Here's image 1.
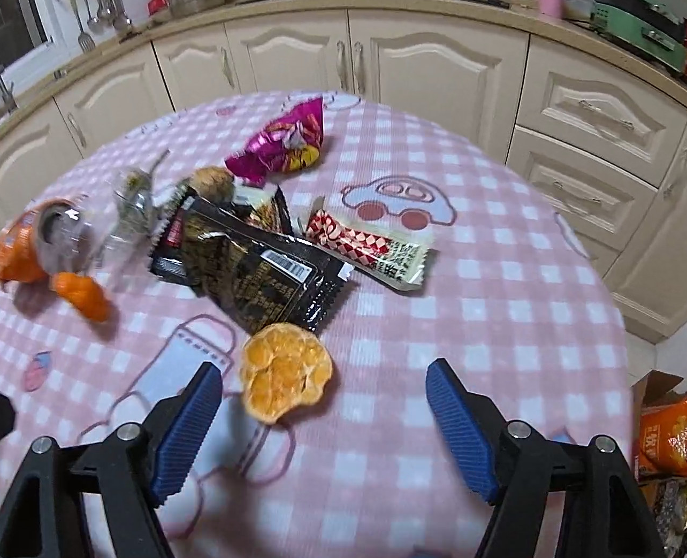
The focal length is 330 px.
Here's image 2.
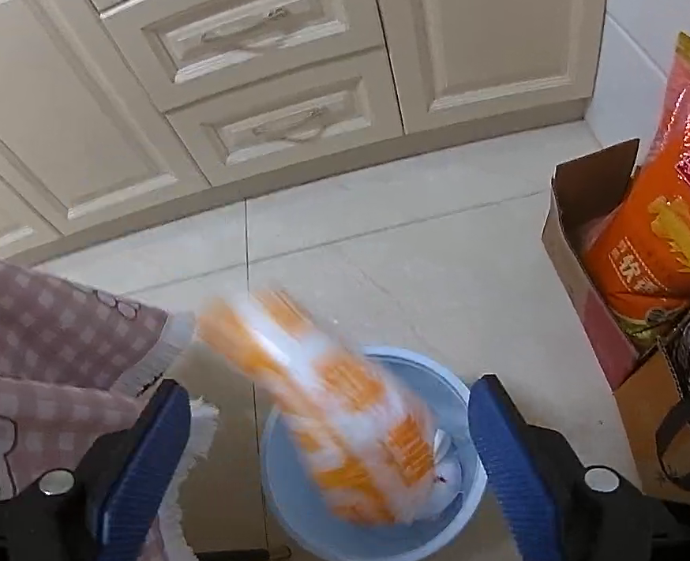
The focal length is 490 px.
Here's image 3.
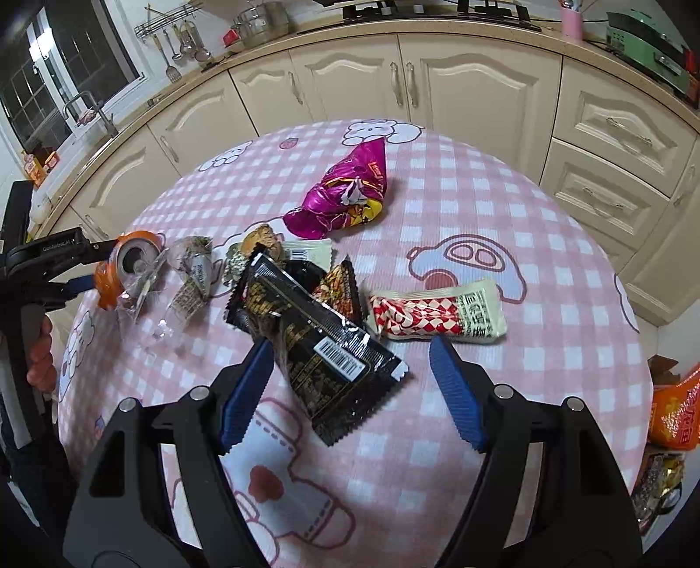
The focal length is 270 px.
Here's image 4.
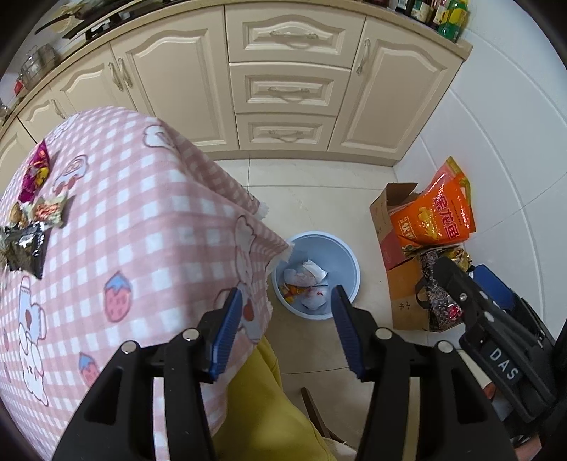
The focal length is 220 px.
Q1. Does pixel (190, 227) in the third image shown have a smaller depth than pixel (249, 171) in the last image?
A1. yes

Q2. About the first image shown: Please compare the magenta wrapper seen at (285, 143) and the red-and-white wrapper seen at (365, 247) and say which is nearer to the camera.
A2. red-and-white wrapper

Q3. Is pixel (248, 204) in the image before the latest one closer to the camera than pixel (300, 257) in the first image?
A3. no

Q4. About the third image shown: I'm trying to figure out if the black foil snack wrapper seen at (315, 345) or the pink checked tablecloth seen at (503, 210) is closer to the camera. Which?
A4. black foil snack wrapper

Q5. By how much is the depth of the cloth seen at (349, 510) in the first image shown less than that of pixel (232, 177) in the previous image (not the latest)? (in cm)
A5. 16

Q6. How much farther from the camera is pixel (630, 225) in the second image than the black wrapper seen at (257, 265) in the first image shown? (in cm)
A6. 45

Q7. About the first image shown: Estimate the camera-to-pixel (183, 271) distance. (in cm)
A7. 15

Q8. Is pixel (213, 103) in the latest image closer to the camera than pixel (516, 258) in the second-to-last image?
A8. no

